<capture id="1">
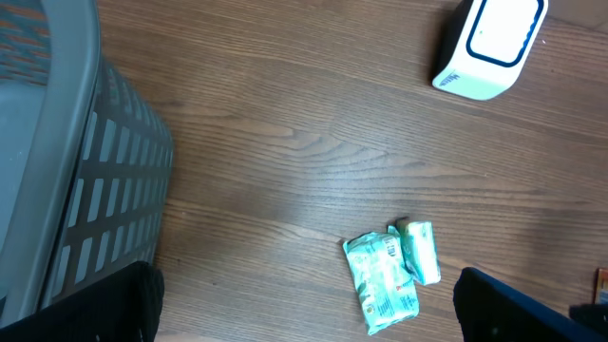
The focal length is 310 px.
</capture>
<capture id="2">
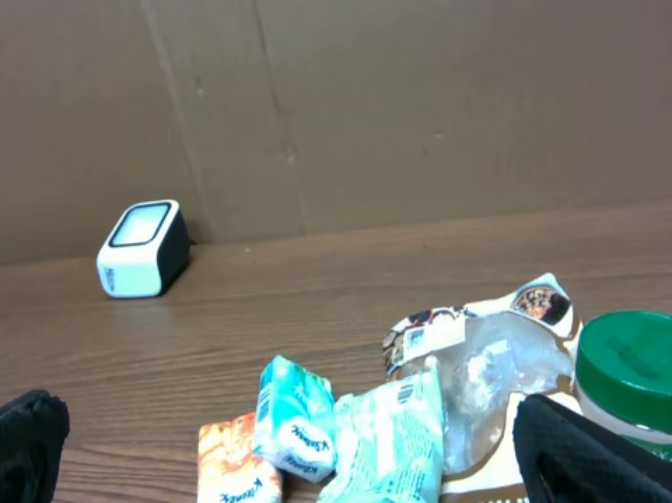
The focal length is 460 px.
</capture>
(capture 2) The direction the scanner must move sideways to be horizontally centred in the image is right.
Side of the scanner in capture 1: right.
